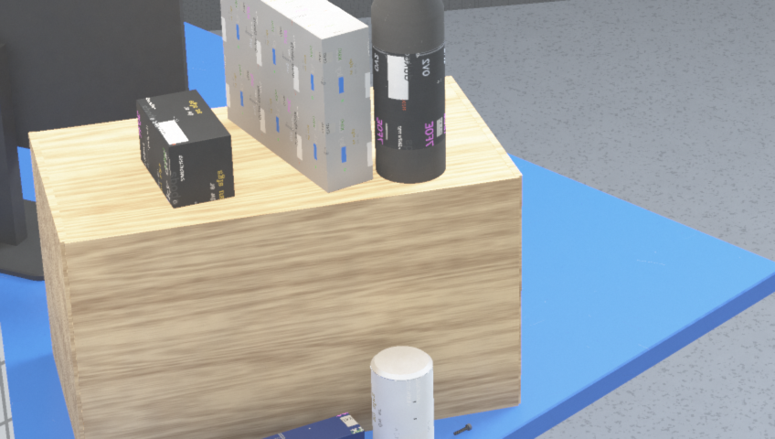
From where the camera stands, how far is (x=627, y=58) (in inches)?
206.55

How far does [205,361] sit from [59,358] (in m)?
0.231

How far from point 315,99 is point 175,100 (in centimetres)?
17.1

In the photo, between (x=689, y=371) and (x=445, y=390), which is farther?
(x=689, y=371)

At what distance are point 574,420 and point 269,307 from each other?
1619mm

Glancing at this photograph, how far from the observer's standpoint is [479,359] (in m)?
2.466

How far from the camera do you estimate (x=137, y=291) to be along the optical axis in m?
2.314

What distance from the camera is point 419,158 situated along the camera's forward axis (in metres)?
2.352

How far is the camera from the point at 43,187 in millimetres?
2389

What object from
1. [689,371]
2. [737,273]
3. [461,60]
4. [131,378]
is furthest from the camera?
[461,60]

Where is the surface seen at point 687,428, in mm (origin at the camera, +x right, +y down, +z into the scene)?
(520, 362, 3867)

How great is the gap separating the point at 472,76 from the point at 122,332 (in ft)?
9.591

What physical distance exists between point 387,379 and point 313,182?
223 mm

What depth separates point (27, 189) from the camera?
300.6 cm

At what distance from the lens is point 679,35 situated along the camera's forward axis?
17.591ft

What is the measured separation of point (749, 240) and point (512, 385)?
6.737ft

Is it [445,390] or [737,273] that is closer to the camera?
[445,390]

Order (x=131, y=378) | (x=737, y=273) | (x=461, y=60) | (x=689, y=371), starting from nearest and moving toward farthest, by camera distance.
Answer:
1. (x=131, y=378)
2. (x=737, y=273)
3. (x=689, y=371)
4. (x=461, y=60)

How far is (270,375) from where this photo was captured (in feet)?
7.886

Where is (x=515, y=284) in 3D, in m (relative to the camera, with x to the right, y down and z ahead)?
(0.140, 0.071, 2.433)

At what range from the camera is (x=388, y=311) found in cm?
240.6

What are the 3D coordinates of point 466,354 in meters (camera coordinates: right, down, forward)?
(0.087, 0.148, 2.458)
